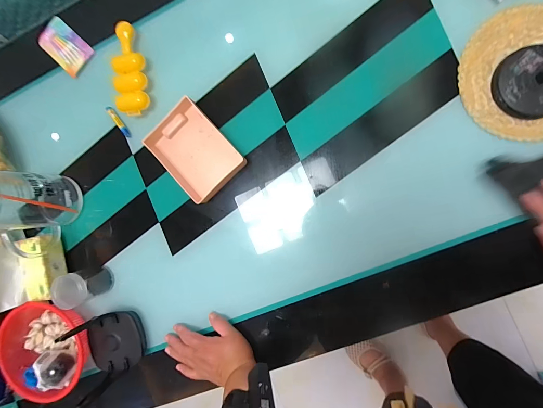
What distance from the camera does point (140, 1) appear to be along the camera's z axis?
815 mm

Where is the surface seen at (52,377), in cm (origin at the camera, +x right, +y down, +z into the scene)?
(-39.5, 31.3, 52.3)

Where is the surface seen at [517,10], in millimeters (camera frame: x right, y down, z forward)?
(382, -300, 450)

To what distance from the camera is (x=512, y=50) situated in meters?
0.45

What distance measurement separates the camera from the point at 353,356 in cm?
98.1

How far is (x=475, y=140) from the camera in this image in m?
0.46

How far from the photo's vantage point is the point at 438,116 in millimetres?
479

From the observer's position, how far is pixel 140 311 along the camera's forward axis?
568mm

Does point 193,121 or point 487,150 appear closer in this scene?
point 487,150

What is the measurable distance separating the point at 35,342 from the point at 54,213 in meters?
0.26

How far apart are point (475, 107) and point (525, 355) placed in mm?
914

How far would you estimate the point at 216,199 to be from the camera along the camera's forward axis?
0.53 m

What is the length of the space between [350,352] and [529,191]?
2.532 ft

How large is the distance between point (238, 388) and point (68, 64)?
667 millimetres

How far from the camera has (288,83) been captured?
1.710ft

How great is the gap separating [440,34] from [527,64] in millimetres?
133

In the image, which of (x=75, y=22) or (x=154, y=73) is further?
(x=75, y=22)

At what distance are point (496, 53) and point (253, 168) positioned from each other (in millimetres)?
429

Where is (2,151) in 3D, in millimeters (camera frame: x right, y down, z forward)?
(-528, -103, 569)

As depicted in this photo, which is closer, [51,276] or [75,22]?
[51,276]

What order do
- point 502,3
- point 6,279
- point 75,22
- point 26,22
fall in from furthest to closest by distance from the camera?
1. point 26,22
2. point 75,22
3. point 6,279
4. point 502,3

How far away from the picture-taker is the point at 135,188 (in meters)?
0.72

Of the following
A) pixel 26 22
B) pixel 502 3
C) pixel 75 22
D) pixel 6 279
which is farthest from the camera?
pixel 26 22
